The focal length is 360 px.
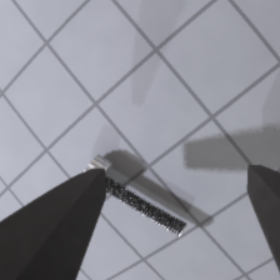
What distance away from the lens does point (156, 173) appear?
0.210 metres

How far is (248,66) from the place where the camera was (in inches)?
7.06

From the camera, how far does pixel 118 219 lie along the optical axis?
227mm

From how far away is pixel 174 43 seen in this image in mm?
186

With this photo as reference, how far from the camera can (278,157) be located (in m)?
0.189

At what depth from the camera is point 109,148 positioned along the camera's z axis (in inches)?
8.41

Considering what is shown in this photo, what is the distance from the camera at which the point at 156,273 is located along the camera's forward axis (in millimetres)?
232

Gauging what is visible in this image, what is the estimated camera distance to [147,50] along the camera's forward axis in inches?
7.53

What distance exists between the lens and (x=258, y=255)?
20.9 centimetres
